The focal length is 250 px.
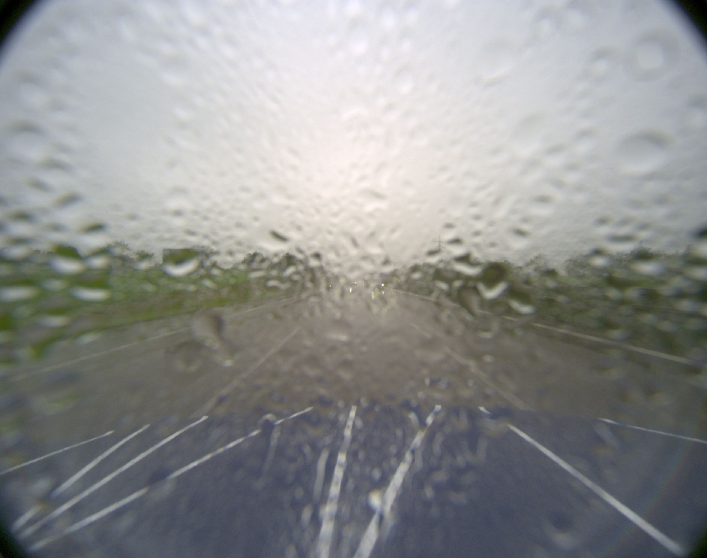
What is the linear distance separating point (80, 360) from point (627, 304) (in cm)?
1422

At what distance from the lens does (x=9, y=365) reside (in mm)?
5450

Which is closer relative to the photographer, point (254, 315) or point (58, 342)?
point (58, 342)

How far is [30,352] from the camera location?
674cm

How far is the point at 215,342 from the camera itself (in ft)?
23.2

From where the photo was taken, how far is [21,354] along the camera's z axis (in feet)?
21.4

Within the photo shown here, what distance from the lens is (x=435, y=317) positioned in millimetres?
10209

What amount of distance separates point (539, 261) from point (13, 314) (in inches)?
3890

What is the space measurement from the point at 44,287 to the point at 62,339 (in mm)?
25508

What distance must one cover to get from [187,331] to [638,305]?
45.2ft

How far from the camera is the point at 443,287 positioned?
19.7 m

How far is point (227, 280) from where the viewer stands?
1406 inches

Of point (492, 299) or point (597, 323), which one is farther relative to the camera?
point (492, 299)

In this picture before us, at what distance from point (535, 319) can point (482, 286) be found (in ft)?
15.6

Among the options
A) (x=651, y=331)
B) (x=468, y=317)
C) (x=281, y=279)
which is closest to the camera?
(x=651, y=331)

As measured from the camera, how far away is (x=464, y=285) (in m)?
15.9

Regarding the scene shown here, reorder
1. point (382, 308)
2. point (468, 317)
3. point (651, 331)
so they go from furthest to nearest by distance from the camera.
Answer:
point (468, 317)
point (382, 308)
point (651, 331)

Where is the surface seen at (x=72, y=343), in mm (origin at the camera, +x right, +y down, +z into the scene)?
(-8641, 1905, 7589)

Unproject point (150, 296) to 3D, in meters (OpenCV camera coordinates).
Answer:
(-14.43, 1.03, 17.57)

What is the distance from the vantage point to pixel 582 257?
234 feet

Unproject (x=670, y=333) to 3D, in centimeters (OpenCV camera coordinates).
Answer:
(667, 109, 525)

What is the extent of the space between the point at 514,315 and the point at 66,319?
20.0 metres

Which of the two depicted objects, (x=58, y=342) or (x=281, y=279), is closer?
(x=58, y=342)
